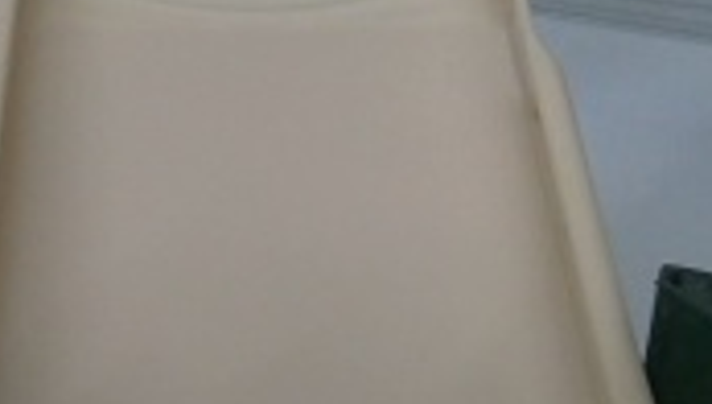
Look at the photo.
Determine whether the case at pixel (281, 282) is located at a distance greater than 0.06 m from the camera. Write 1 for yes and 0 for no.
1
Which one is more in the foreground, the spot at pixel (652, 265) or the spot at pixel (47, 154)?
the spot at pixel (47, 154)
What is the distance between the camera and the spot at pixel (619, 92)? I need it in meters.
about 0.309 m
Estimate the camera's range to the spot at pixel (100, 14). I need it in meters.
about 0.135 m
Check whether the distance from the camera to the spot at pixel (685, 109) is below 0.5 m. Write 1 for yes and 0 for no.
1
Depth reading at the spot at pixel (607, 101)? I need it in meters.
about 0.307 m
